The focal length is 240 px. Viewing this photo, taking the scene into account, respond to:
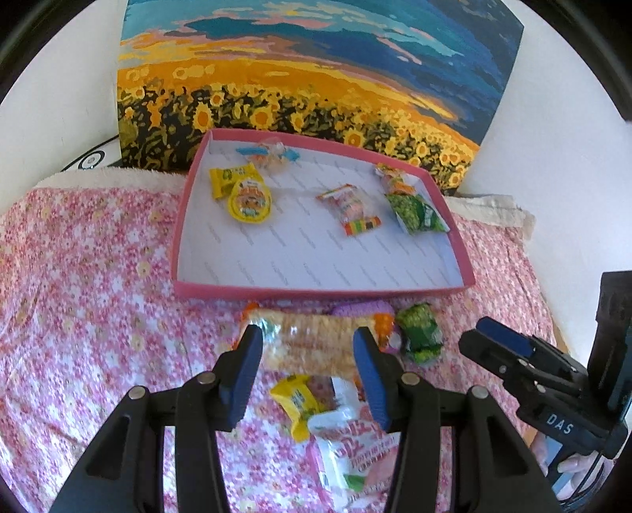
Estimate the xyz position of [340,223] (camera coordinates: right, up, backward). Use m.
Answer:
(0.034, 0.043, -0.229)

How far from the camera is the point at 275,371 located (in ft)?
0.47

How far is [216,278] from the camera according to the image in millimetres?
172

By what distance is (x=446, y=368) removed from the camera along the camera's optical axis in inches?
7.75

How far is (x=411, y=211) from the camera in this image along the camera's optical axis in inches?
9.10

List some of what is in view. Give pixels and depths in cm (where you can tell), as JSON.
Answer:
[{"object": "yellow jelly cup", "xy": [250, 203], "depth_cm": 18.8}, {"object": "yellow packet", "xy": [296, 399], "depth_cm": 14.0}, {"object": "white-and-pink pouch", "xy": [356, 442], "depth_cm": 11.7}, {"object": "clear orange cracker packet", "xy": [312, 339]}, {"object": "sunflower painting", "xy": [308, 79], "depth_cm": 19.0}, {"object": "green pea bag", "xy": [419, 215], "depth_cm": 23.6}]

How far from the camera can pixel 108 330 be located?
0.13 meters

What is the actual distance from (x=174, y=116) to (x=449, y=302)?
35.9 centimetres

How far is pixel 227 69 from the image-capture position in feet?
0.54

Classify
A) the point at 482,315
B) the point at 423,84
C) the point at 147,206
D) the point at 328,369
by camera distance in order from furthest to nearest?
1. the point at 482,315
2. the point at 423,84
3. the point at 147,206
4. the point at 328,369

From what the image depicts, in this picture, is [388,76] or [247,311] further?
[388,76]

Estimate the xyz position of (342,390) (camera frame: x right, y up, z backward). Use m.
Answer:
(0.025, -0.082, -0.148)

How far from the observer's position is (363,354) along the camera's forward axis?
9.8 cm

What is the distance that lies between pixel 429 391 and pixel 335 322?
0.09 metres

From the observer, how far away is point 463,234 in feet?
0.93

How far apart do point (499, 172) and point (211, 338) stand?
19.75 inches

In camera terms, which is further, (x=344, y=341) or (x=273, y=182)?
(x=273, y=182)

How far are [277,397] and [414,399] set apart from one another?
10.5cm
